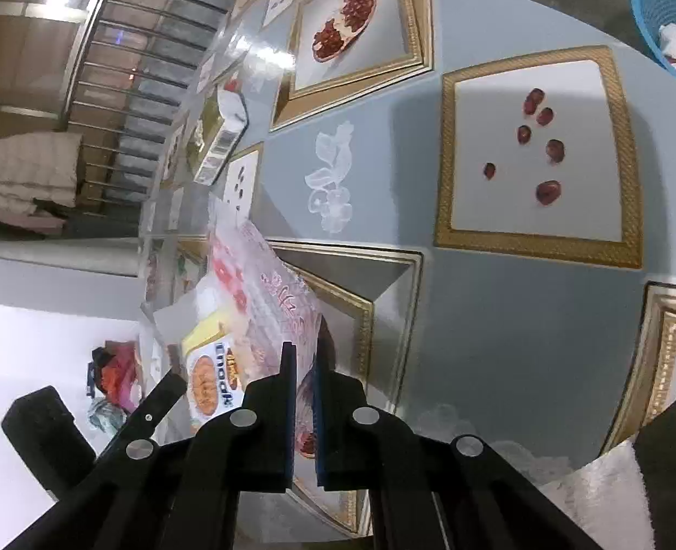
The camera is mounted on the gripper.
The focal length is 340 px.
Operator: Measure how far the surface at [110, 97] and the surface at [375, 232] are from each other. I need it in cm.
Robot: about 248.3 cm
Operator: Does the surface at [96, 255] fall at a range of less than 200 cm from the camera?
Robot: yes
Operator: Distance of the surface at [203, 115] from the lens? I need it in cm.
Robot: about 24.9 cm
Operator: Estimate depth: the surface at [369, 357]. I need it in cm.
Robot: about 12.5 cm
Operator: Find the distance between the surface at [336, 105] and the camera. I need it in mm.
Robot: about 159 mm
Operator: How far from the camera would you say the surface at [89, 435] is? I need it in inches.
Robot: about 46.4 in
